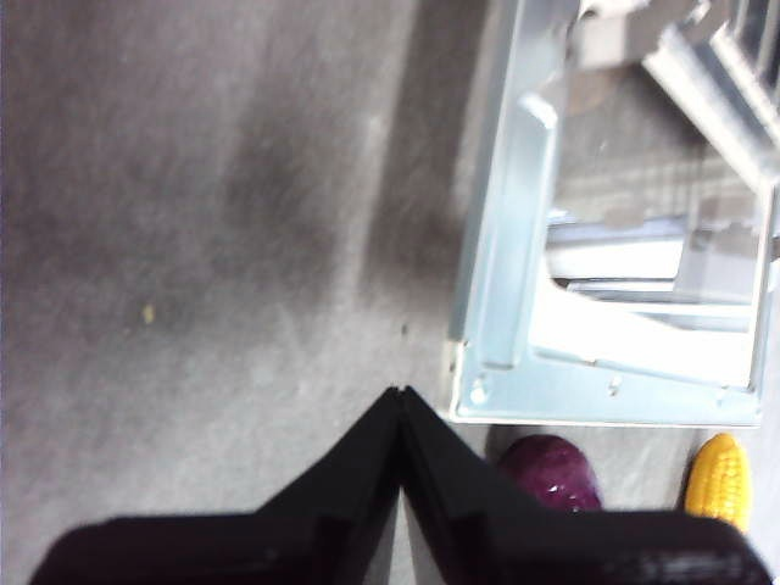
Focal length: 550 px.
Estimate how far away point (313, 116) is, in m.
0.15
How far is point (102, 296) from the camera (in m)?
0.12
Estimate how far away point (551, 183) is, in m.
0.16
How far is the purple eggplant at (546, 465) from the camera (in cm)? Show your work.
Physical span ≈ 4.3 cm
Edges: (512, 443), (602, 503)
Span in the image = √((602 - 512)² + (503 - 443)²) = 108 px
Depth = focal length × physical span / span in the image = 550 × 4.3 / 108 = 21.9 cm
